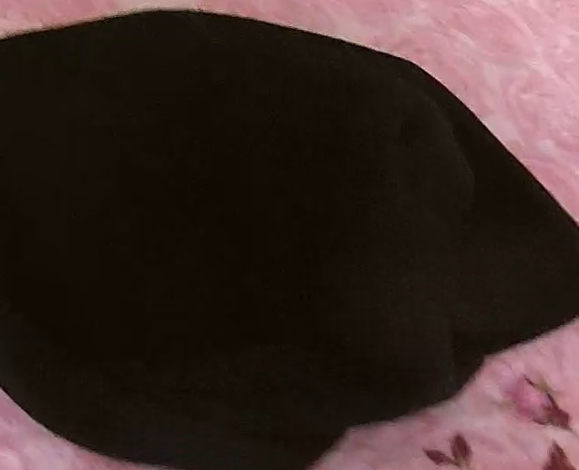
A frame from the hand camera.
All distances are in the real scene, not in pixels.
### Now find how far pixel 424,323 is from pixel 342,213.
Best guess: 0.074 metres.

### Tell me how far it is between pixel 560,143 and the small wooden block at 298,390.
I don't see the small wooden block anywhere in the frame.

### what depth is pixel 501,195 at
The depth is 0.418 metres.

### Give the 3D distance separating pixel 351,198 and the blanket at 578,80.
About 0.438 metres apart.

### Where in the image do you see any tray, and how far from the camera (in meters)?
This photo doesn't show any tray.

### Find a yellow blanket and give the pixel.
No yellow blanket in view, so I can't say.

